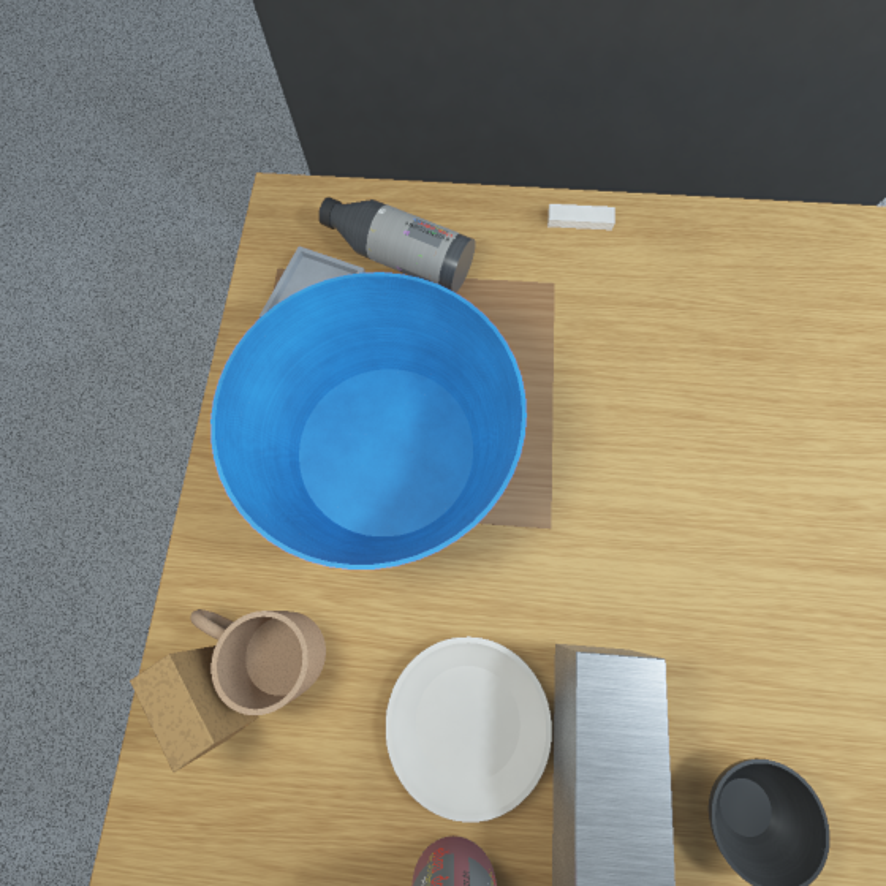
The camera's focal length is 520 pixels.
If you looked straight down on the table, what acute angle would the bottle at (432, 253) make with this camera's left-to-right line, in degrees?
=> approximately 26°
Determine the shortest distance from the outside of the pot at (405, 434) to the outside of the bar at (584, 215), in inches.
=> approximately 8.3 inches
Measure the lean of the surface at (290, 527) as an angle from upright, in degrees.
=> approximately 16°
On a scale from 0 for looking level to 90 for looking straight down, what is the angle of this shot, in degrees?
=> approximately 73°
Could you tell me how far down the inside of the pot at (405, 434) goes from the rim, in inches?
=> approximately 4.5 inches
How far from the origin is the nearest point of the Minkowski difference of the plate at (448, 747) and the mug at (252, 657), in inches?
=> approximately 2.6 inches
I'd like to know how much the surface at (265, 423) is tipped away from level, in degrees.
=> approximately 71°
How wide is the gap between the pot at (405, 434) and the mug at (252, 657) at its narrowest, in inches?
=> approximately 2.2 inches
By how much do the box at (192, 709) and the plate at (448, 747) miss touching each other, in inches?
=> approximately 4.4 inches
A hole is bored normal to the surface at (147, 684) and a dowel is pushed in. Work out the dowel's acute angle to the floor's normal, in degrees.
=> approximately 0°
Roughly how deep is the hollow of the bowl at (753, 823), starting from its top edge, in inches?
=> approximately 1.4 inches
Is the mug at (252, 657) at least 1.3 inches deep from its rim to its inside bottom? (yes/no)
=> yes
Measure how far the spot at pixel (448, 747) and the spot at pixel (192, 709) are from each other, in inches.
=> approximately 8.1 inches
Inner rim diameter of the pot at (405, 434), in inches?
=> approximately 9.5 inches
